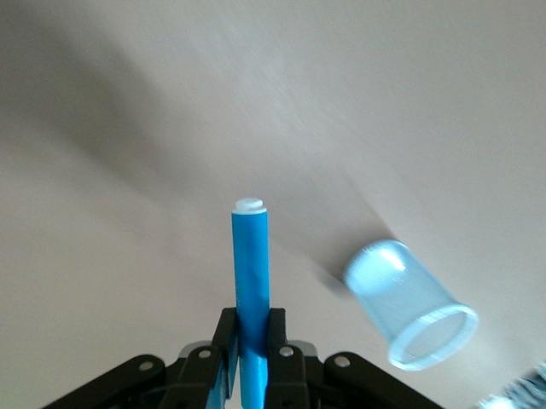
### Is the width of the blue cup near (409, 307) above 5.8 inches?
no

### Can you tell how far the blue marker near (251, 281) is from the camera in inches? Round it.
5 inches

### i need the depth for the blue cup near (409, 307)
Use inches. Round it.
12 inches

